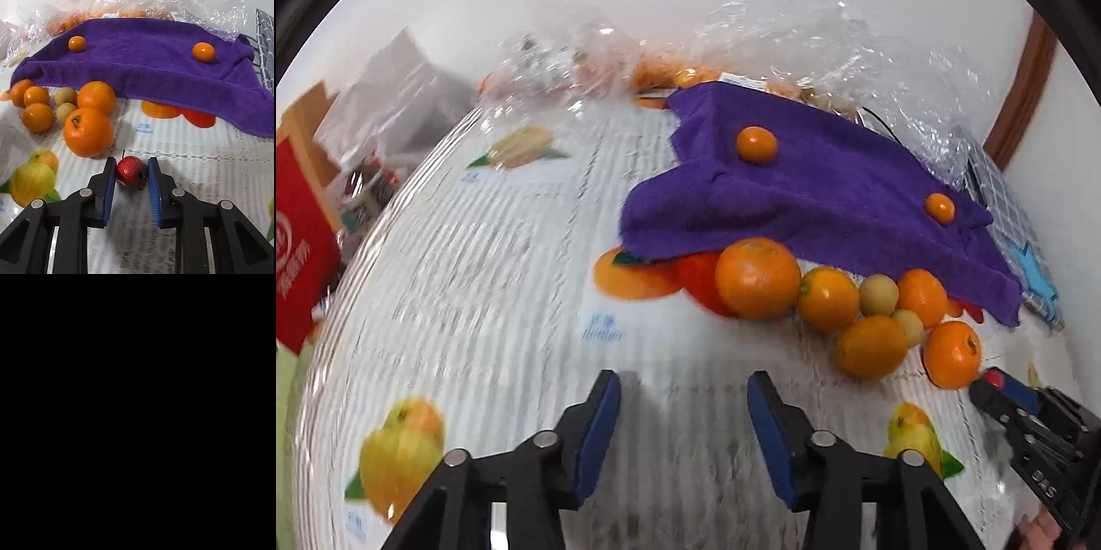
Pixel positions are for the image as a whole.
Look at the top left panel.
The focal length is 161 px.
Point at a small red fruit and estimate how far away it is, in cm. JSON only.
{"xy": [130, 173], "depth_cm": 10.6}
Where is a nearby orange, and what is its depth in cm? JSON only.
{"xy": [88, 135], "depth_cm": 11.5}
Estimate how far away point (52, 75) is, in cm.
19.8
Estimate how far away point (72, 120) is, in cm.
11.9
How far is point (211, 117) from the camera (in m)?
0.16
